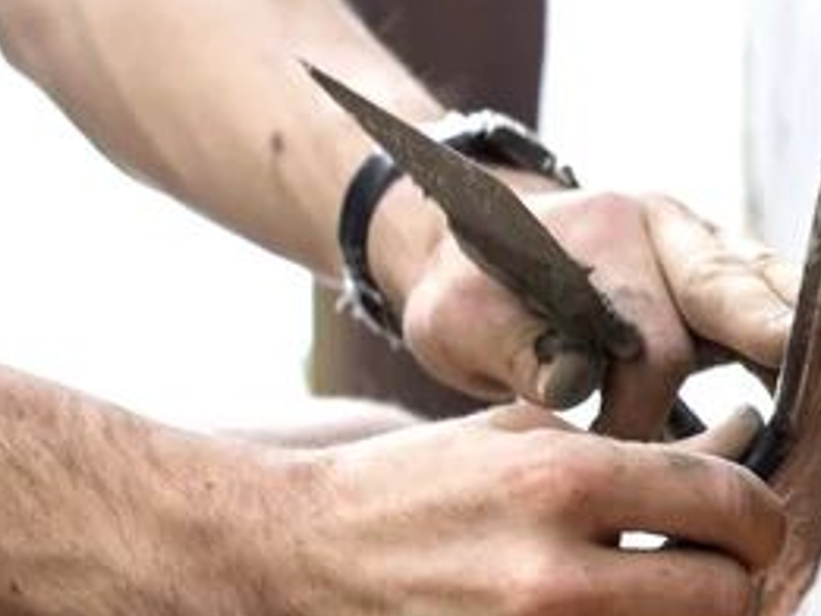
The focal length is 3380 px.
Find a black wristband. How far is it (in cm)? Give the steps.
Pixel: (385, 174)
Opposite edges: (344, 275), (514, 121)
Size in pixels = sqrt((514 - 344)^2 + (275 - 121)^2) = 229 px
Physical size ≈ 6.2 cm
Depth = focal length * physical size / size in pixels = 3380 * 6.2 / 229 = 91.5 cm
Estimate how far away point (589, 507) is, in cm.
70.2
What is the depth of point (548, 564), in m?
0.697
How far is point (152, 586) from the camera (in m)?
0.726
